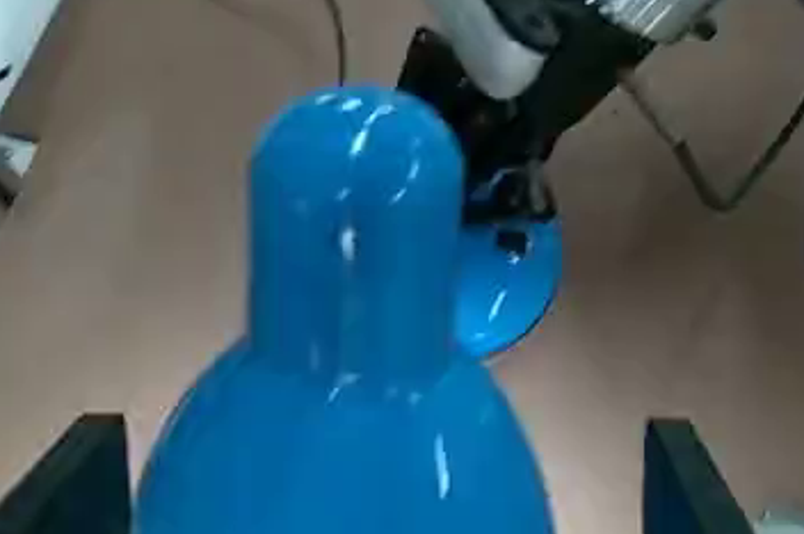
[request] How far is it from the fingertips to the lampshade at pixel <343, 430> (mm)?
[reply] 14 millimeters
